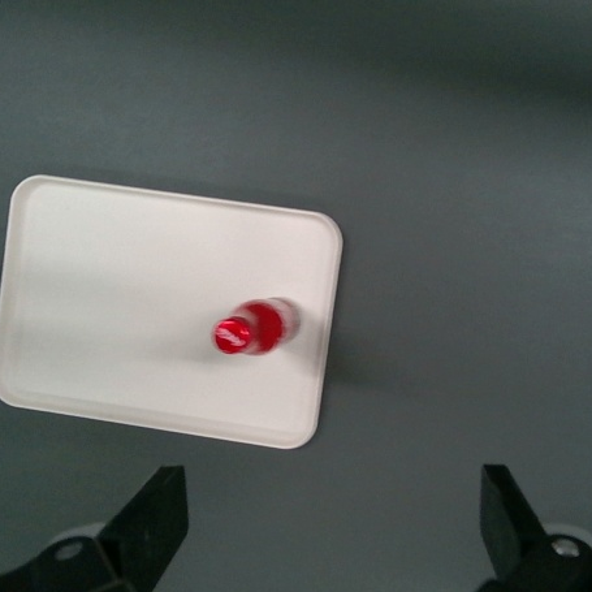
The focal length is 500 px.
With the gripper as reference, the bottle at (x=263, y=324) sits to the left.
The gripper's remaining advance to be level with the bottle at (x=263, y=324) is 10.0 inches.
